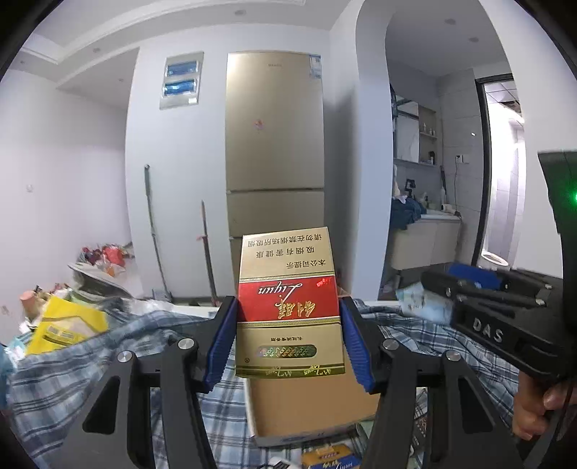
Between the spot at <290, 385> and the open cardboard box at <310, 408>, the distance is 2.1 inches.
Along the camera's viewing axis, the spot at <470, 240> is 60.1 inches out.
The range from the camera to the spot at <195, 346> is 2.8 inches.
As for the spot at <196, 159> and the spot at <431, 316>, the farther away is the spot at <196, 159>.
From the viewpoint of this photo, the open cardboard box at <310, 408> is 9.9 inches away.
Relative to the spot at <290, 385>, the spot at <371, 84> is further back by 31.0 inches.
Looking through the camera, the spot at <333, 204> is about 67.2 inches away.
